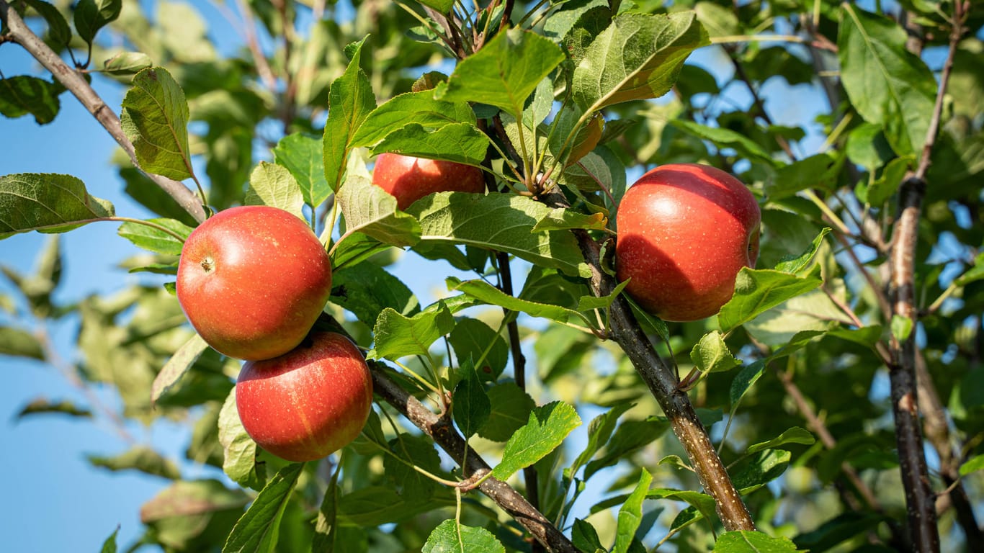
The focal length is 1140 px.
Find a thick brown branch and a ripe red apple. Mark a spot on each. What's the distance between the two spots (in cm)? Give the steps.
Thick brown branch: pixel (663, 386), depth ≈ 52.4 cm
Ripe red apple: pixel (686, 240), depth ≈ 53.3 cm
Offset across the image ≈ 6.9 cm
Depth offset = 53.3 − 52.4 = 0.9 cm
Distance = √(offset across the image² + depth offset²) = √(6.9² + 0.9²) = 7.0 cm
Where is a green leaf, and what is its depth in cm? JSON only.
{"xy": [498, 235], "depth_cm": 52.0}
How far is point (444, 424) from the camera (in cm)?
55.4
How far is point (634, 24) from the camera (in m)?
0.476
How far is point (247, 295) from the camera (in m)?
0.511
